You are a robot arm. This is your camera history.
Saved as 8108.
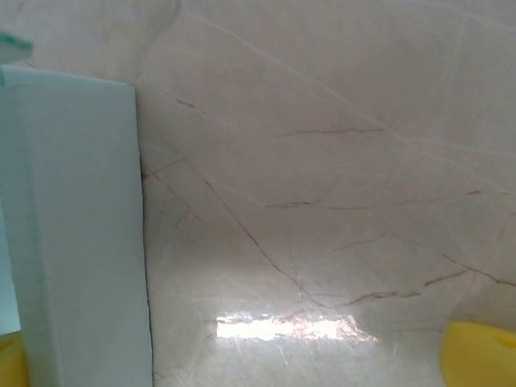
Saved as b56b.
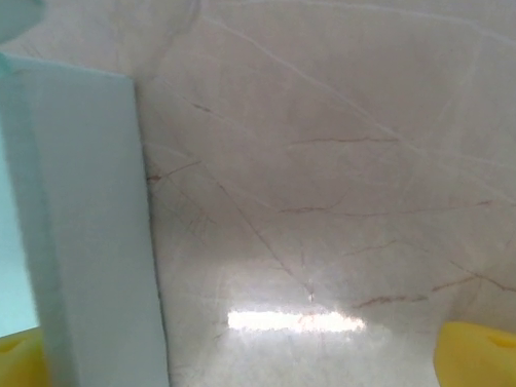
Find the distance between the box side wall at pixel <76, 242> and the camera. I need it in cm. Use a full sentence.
In camera coordinates, the box side wall at pixel <76, 242> has a depth of 8.0 centimeters.
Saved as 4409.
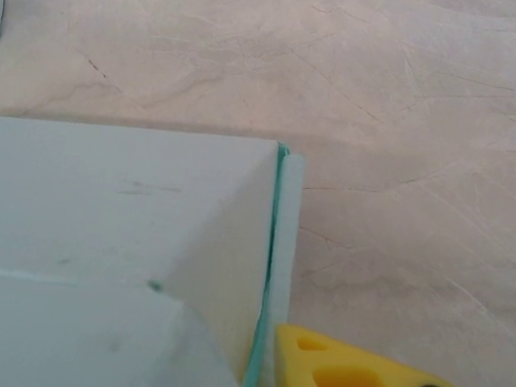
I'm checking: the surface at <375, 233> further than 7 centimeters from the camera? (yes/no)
yes
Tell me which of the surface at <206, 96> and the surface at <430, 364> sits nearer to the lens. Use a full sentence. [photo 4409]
Weighing the surface at <206, 96> against the surface at <430, 364> for camera distance, the nearer is the surface at <430, 364>.
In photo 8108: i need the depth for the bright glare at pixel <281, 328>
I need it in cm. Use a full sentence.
Along the camera's viewing axis, the bright glare at pixel <281, 328> is 10.7 centimeters out.
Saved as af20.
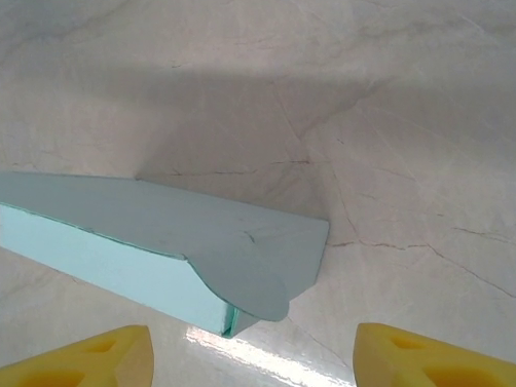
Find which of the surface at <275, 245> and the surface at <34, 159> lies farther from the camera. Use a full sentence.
Ranking the surface at <275, 245> and the surface at <34, 159> by depth, the farther comes out as the surface at <34, 159>.
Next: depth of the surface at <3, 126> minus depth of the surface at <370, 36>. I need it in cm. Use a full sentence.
Seen from the camera, the surface at <3, 126> lies further off than the surface at <370, 36> by about 14.3 centimeters.
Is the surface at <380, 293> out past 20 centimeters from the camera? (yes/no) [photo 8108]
no
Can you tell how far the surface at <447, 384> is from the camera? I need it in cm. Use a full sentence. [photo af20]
The range from the camera to the surface at <447, 384> is 7.2 centimeters.
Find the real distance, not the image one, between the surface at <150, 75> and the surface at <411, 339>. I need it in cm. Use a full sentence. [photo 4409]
The surface at <150, 75> and the surface at <411, 339> sit about 16.5 centimeters from each other.
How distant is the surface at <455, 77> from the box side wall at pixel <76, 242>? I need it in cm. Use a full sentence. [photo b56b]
The distance from the box side wall at pixel <76, 242> to the surface at <455, 77> is 8.5 centimeters.
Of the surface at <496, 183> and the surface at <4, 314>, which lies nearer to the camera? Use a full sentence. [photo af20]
Looking at the surface at <496, 183> and the surface at <4, 314>, the camera sits closer to the surface at <496, 183>.
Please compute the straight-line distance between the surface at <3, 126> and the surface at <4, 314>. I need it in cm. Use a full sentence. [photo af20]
In the real scene, the surface at <3, 126> and the surface at <4, 314> are separated by 17.9 centimeters, point to point.
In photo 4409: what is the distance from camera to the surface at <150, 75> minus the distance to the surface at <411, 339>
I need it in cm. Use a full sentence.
The distance from the camera to the surface at <150, 75> exceeds that to the surface at <411, 339> by 6.2 centimeters.
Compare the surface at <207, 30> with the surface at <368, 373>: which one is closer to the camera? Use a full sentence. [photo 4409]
Of the two, the surface at <207, 30> and the surface at <368, 373>, the one nearest the camera is the surface at <368, 373>.
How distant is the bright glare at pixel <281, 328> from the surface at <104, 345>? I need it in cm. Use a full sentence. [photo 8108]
Going straight from the surface at <104, 345> to the bright glare at pixel <281, 328> covers 4.4 centimeters.
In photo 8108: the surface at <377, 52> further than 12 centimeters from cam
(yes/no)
no
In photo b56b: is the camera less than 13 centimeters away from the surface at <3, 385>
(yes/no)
yes
